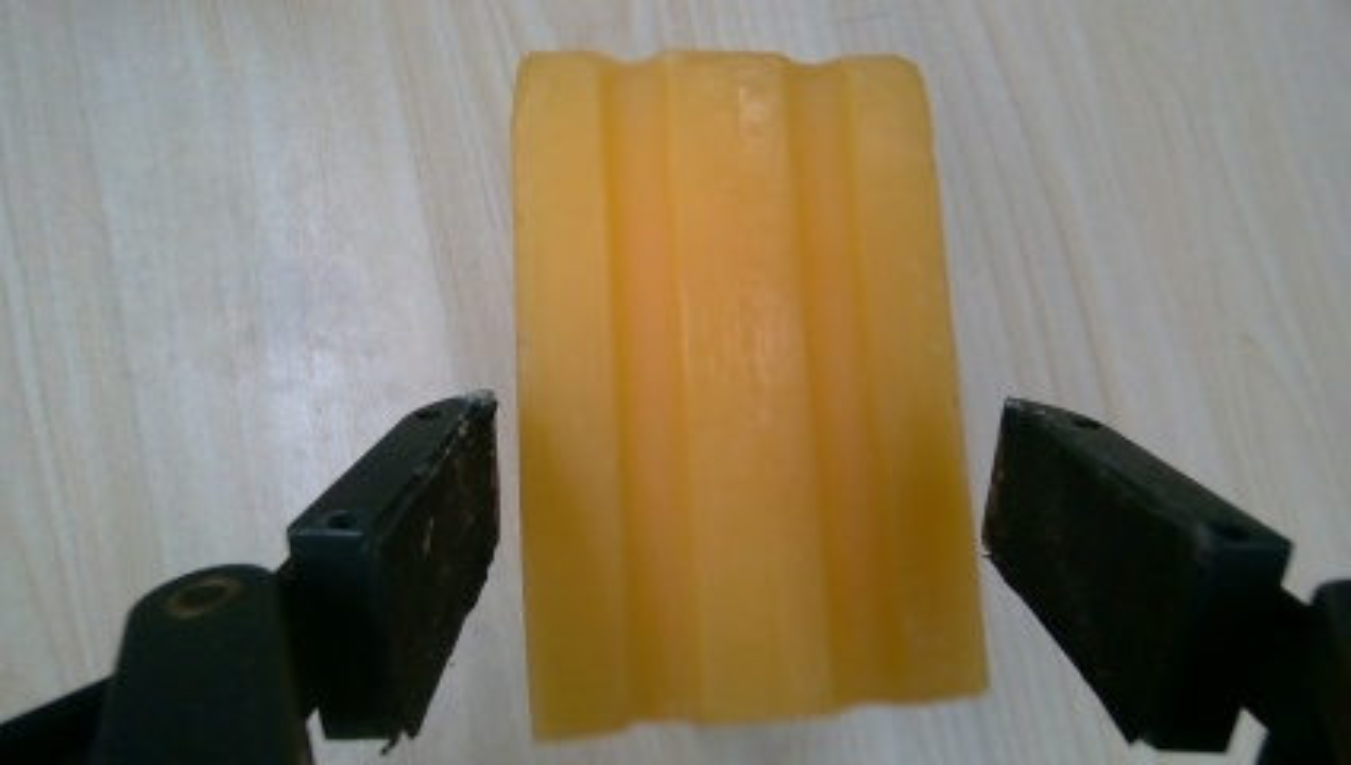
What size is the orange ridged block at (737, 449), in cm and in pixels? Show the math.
Physical size ≈ 10.2 cm
Endpoints: (704, 57), (761, 717)
Apparent size = √((761 − 704)² + (717 − 57)²) = 662 px
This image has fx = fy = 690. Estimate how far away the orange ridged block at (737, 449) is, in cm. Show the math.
Distance = focal length × physical size / apparent size = 690 × 10.2 / 662 = 10.6 cm
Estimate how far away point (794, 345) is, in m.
0.11
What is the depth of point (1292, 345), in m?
0.21
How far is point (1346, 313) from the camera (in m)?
0.21
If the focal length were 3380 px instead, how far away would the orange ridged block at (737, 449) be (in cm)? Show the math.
Distance = focal length × physical size / apparent size = 3380 × 10.2 / 662 = 52.1 cm
